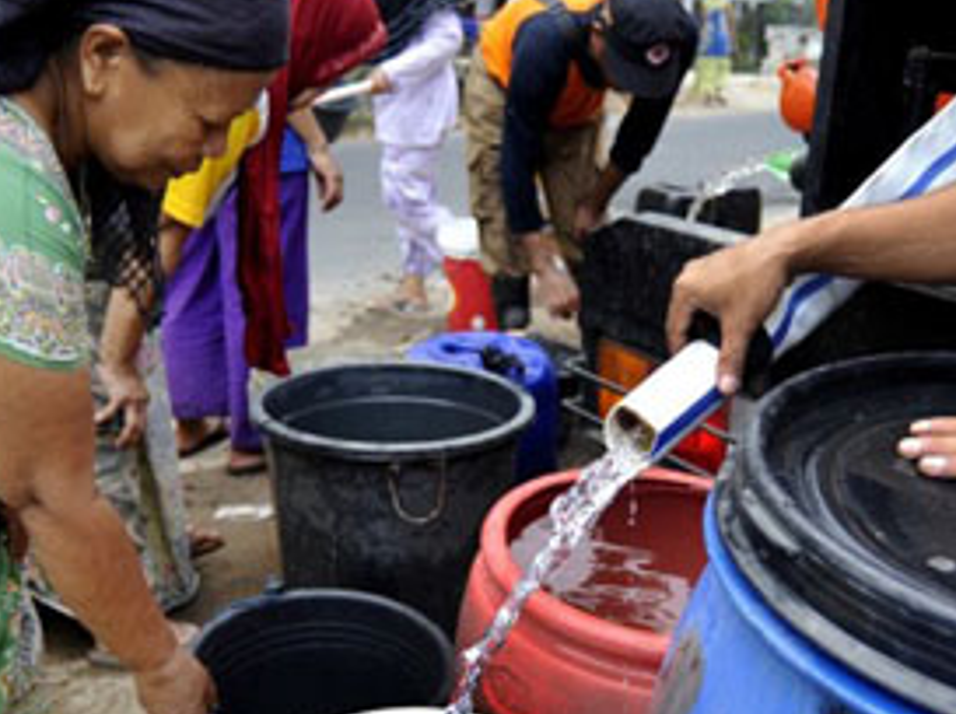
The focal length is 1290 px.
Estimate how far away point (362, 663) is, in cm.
160.5
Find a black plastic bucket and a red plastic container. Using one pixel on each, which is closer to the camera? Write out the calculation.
Black plastic bucket: pixel (390, 477), depth ~ 166.8 cm
Red plastic container: pixel (583, 666), depth ~ 123.5 cm
Comparison: 123.5 < 166.8
Closer to the camera: red plastic container
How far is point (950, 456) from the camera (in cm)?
95.0
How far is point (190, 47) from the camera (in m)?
1.048
